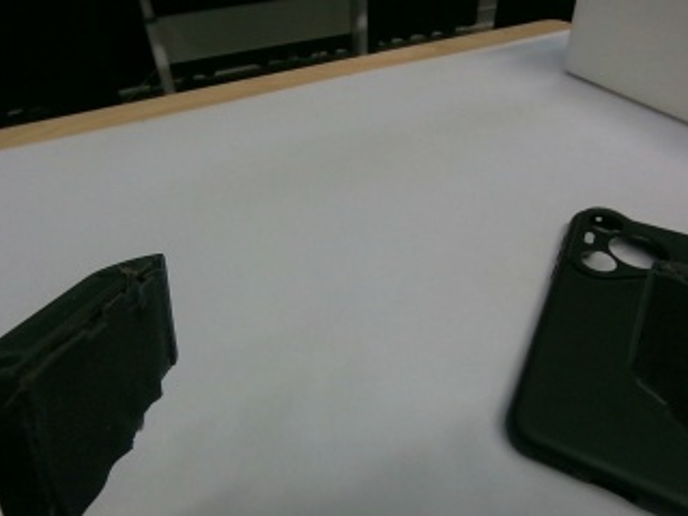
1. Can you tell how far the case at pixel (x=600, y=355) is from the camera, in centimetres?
19.2 centimetres, roughly.
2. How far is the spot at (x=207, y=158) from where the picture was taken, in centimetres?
34.9 centimetres, roughly.
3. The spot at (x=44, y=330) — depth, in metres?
Looks like 0.065 metres.
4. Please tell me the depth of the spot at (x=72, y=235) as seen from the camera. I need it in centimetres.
It's roughly 28.3 centimetres from the lens.
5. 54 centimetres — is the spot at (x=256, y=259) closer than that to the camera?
Yes
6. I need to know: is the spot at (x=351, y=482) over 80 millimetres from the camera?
Yes
